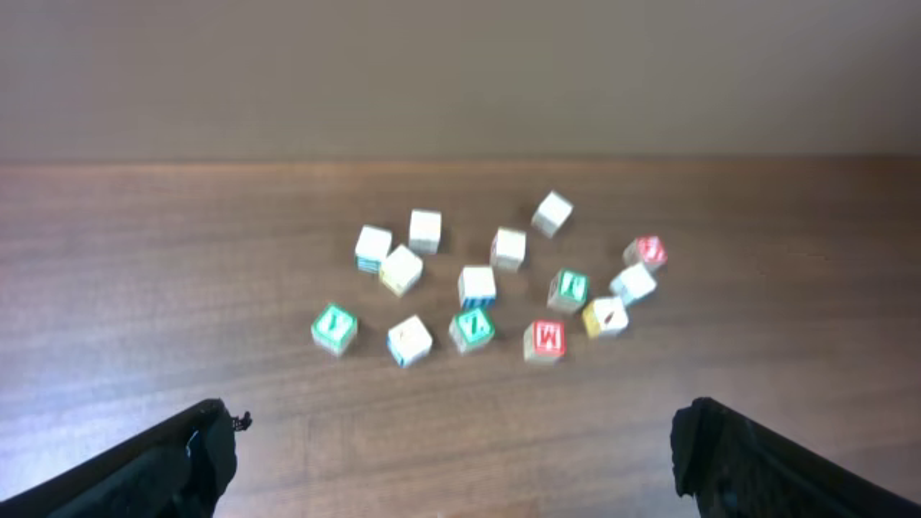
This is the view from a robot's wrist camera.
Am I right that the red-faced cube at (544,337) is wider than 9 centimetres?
No.
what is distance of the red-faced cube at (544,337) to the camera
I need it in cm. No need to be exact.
Approximately 44 centimetres.
